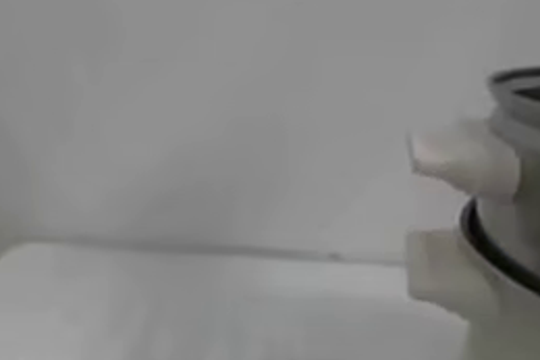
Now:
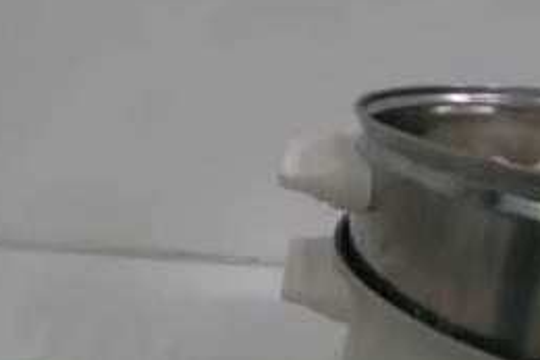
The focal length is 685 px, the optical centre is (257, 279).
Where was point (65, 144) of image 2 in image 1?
[144, 138]
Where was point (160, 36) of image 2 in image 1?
[244, 25]
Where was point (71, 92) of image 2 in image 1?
[151, 85]
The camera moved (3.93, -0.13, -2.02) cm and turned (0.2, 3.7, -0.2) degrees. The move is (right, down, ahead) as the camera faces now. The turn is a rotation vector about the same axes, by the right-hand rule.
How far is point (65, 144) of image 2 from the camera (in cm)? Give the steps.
In image 1: (144, 138)
Lens distortion: small
Without the rotation = (144, 138) rotated by (-0.2, -3.7, 0.2) degrees = (99, 138)
Shift in x = 99 − 65 = 34 px
Pixels from centre = 99 − 257 = -158 px
Depth = (focal length × move right − pixels from centre × move ahead) ÷ shift = (685 × 3.93 − (-158) × (-2.02)) ÷ 34 = (2692.05 − 319.16) ÷ 34 = 2372.89 ÷ 34 = 69.8 cm
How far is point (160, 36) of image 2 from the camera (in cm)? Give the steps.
In image 1: (244, 25)
Lens distortion: small
Without the rotation = (244, 25) rotated by (-0.2, -3.7, 0.2) degrees = (201, 27)
Shift in x = 201 − 160 = 41 px
Pixels from centre = 201 − 257 = -56 px
Depth = (focal length × move right − pixels from centre × move ahead) ÷ shift = (685 × 3.93 − (-56) × (-2.02)) ÷ 41 = (2692.05 − 113.12) ÷ 41 = 2578.93 ÷ 41 = 62.9 cm
